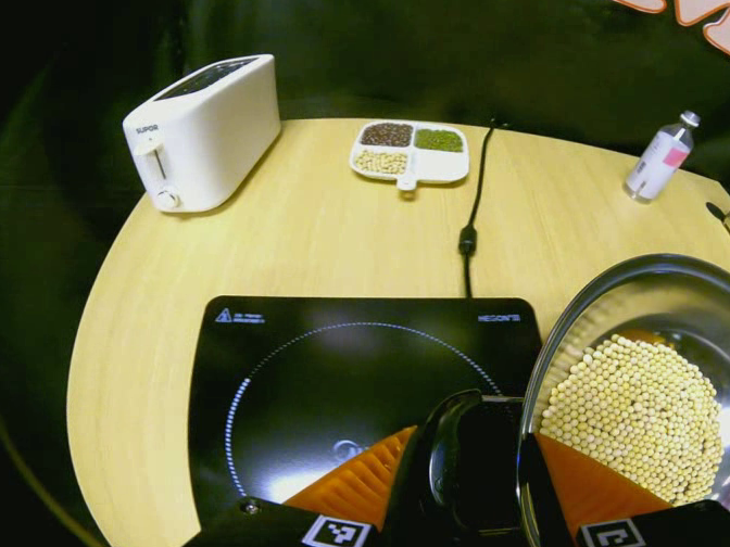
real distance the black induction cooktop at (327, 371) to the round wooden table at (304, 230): 198 mm
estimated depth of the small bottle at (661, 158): 350 mm
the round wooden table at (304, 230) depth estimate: 378 mm
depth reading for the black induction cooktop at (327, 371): 232 mm
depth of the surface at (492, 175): 445 mm
